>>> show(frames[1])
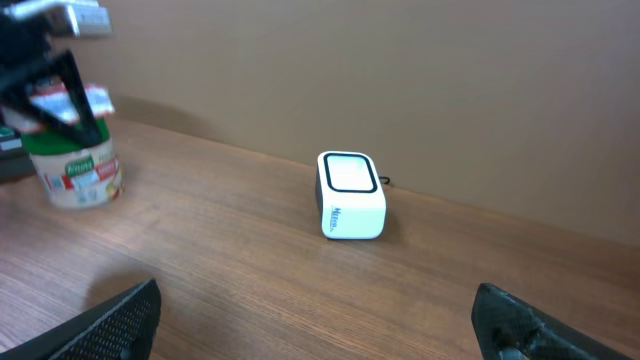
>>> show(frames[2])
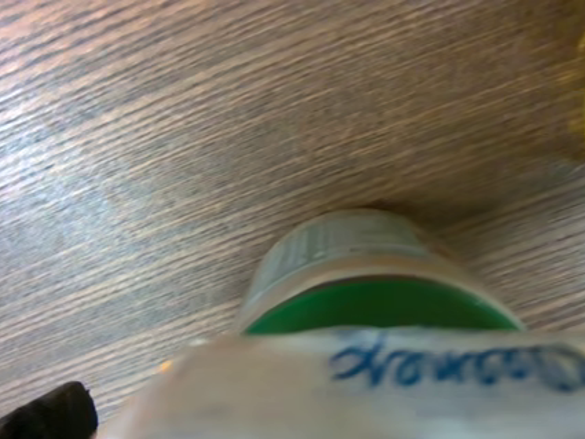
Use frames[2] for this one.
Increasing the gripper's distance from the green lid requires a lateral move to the left.
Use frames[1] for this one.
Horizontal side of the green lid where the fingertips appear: right
